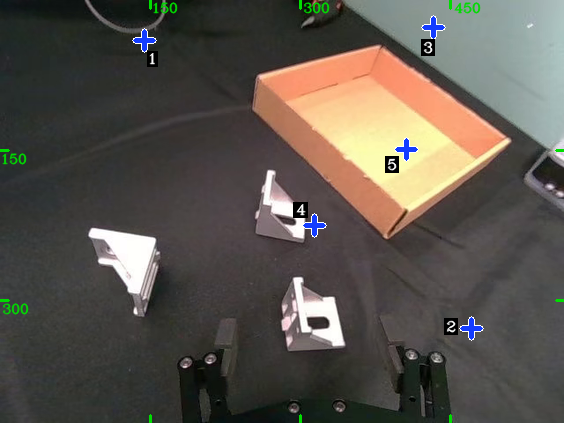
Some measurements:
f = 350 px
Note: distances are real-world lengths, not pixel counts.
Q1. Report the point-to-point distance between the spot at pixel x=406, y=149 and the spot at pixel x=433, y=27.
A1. 56.0 centimeters

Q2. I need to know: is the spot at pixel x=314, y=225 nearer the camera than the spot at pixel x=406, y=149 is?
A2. Yep

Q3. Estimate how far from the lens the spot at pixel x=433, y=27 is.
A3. 77.6 centimeters

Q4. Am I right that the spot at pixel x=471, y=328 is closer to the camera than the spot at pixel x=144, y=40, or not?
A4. Yep

